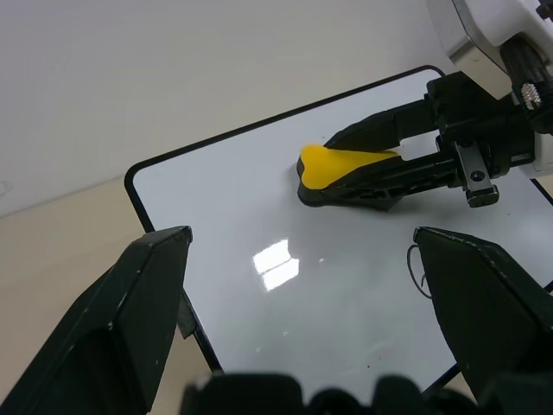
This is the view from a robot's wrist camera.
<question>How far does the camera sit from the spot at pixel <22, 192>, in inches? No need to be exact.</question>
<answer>15</answer>
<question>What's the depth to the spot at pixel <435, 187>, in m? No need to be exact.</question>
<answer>0.18</answer>
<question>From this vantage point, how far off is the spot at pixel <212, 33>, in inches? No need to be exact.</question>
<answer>15</answer>
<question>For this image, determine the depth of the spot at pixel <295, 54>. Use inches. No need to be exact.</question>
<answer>16</answer>
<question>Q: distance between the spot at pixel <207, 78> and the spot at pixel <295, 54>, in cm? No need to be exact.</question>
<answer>11</answer>
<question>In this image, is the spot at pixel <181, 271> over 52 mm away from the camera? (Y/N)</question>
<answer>Y</answer>
